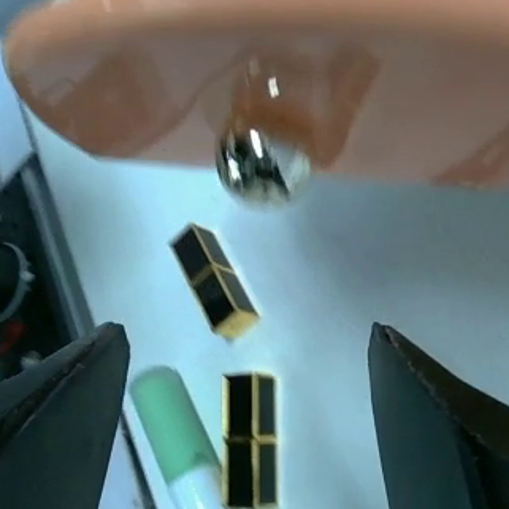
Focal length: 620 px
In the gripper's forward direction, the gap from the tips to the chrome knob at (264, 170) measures 2.0 centimetres.
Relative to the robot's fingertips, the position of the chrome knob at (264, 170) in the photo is higher.
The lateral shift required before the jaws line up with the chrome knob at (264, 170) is 0.4 centimetres to the right.
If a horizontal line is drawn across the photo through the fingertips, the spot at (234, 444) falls below it.
